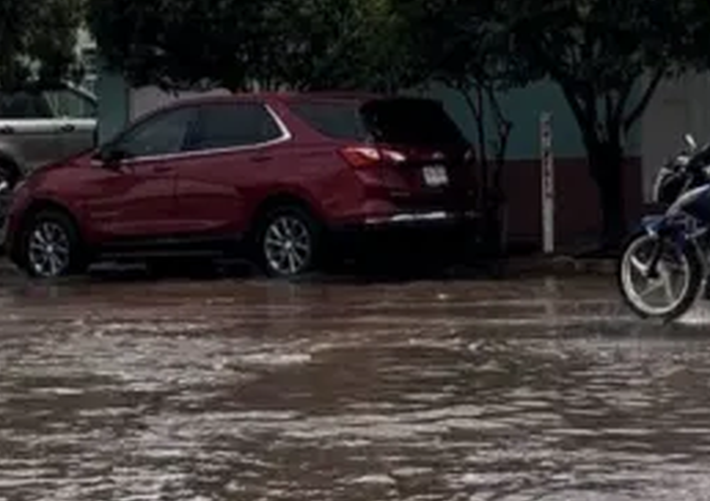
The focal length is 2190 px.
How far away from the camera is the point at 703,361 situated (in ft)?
40.0

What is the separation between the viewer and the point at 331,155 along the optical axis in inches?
749

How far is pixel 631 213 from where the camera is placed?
2290 centimetres

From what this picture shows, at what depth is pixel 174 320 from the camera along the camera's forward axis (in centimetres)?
1571

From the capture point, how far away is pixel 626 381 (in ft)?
37.3

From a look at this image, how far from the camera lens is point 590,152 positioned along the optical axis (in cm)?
2106

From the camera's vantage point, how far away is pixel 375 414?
10312 millimetres

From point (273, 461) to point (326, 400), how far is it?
1.93 metres

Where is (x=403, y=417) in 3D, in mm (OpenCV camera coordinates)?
(225, 775, 10198)

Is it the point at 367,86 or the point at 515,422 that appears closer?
the point at 515,422

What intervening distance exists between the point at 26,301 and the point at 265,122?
2.79 meters

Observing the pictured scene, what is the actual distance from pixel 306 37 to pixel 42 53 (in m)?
3.06

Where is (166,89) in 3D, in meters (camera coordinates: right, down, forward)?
(-2.05, -1.75, 23.84)

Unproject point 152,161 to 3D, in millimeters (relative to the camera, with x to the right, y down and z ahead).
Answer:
(-1867, -825, 20247)

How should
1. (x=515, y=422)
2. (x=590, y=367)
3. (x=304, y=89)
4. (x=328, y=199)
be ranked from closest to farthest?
(x=515, y=422) → (x=590, y=367) → (x=328, y=199) → (x=304, y=89)

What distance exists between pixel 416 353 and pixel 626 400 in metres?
2.55

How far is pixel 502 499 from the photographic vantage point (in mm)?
7964

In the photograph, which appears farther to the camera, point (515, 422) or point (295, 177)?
point (295, 177)

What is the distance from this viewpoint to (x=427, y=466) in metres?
8.73

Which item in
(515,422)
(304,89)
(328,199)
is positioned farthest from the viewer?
(304,89)

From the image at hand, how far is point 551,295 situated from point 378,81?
4926 mm

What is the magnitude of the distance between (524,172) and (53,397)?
13299 mm
